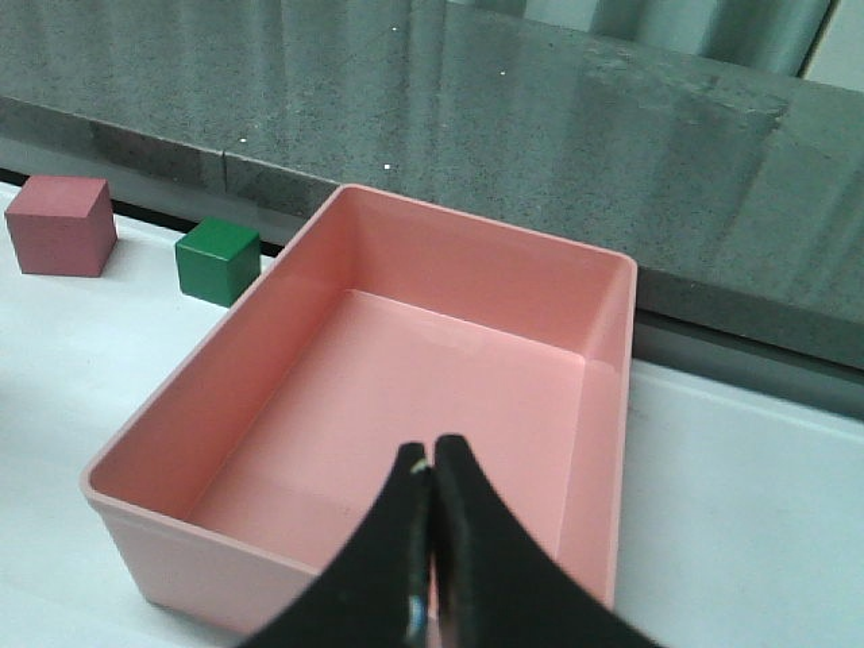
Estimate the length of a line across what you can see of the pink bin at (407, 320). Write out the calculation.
Physical size ≈ 25.2 cm
Opposite edges: (150, 398), (623, 432)
Size in pixels = √((623 - 150)² + (432 - 398)²) = 474 px
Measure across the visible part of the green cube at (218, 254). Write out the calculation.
Physical size ≈ 6.7 cm
Opposite edges: (207, 300), (227, 221)
Size in pixels = √((227 - 207)² + (300 - 221)²) = 81 px
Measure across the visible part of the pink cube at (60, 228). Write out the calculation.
Physical size ≈ 8.1 cm
Opposite edges: (59, 275), (63, 178)
Size in pixels = √((63 - 59)² + (275 - 178)²) = 97 px
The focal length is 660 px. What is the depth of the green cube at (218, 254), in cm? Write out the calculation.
Depth = focal length · physical size / size in pixels = 660 · 6.7 / 81 = 54.6 cm
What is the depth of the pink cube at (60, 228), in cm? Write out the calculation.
Depth = focal length · physical size / size in pixels = 660 · 8.1 / 97 = 55.1 cm
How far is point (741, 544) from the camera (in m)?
0.44
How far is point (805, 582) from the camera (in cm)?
42.3
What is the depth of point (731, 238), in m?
0.57
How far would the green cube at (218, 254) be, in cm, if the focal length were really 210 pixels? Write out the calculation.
Depth = focal length · physical size / size in pixels = 210 · 6.7 / 81 = 17.4 cm
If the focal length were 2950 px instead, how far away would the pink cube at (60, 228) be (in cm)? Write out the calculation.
Depth = focal length · physical size / size in pixels = 2950 · 8.1 / 97 = 246.3 cm
